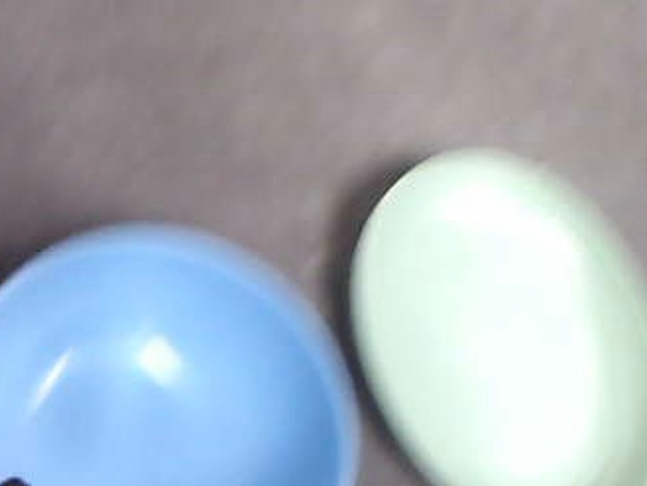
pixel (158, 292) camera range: 13.4 in.
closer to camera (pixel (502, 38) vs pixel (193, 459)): Pixel (193, 459).
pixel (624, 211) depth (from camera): 22.3 in.
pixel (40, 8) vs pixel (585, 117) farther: Pixel (585, 117).
